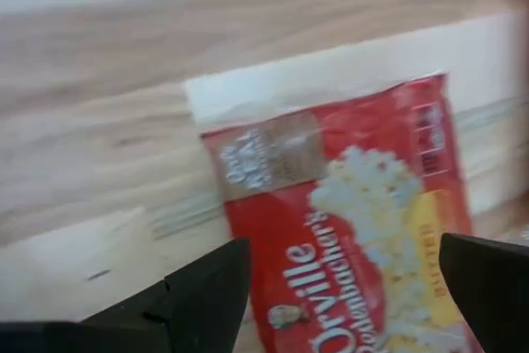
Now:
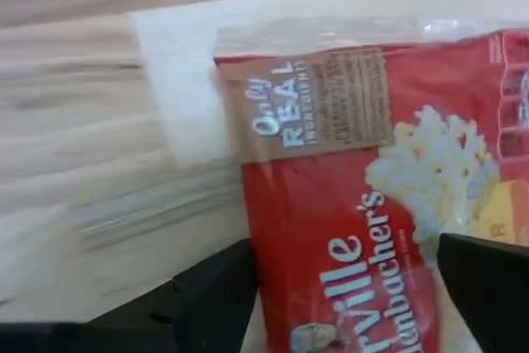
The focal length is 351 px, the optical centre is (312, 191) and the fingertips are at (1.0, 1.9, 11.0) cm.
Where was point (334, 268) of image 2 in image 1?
[294, 267]
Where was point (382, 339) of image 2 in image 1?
[338, 316]
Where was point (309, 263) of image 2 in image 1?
[274, 265]
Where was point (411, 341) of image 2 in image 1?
[362, 316]
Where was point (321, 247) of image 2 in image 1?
[282, 253]
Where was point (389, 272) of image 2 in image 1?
[339, 268]
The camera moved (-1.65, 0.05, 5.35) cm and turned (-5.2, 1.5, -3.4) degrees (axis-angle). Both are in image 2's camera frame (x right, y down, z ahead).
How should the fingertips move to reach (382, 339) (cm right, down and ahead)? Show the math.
In image 1: (338, 316)
Lens distortion: small
Without the rotation = (338, 316) rotated by (5.2, -1.5, 3.4) degrees = (322, 282)
Shift in x = 322 - 382 = -60 px
Pixels from centre = 322 - 312 = 10 px
Depth = (focal length * move right - pixels from centre * move ahead) / shift = (351 * (-1.65) - 10 * 5.35) / (-60) = (-579.15 - 53.5) / (-60) = -632.65 / (-60) = 10.5 cm
Right of the camera = (x - centre x) * depth / focal length = (382 - 312) * 10.5 / 351 = 2.1 cm
Down from the camera = (y - centre y) * depth / focal length = (339 - 191) * 10.5 / 351 = 4.4 cm
Offset = (right, down, depth) - fingertips = (2.1, 4.4, 10.5) - (1.0, 1.9, 11.0) = (1.1, 2.5, -0.5) cm
Between the fingers? no
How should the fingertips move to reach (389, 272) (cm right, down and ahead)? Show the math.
In image 1: (339, 268)
Lens distortion: small
Without the rotation = (339, 268) rotated by (5.2, -1.5, 3.4) degrees = (326, 236)
Shift in x = 326 - 389 = -63 px
Pixels from centre = 326 - 312 = 14 px
Depth = (focal length * move right - pixels from centre * move ahead) / shift = (351 * (-1.65) - 14 * 5.35) / (-63) = (-579.15 - 74.9) / (-63) = -654.05 / (-63) = 10.4 cm
Right of the camera = (x - centre x) * depth / focal length = (389 - 312) * 10.4 / 351 = 2.3 cm
Down from the camera = (y - centre y) * depth / focal length = (272 - 191) * 10.4 / 351 = 2.4 cm
Offset = (right, down, depth) - fingertips = (2.3, 2.4, 10.4) - (1.0, 1.9, 11.0) = (1.3, 0.5, -0.6) cm
Between the fingers? yes
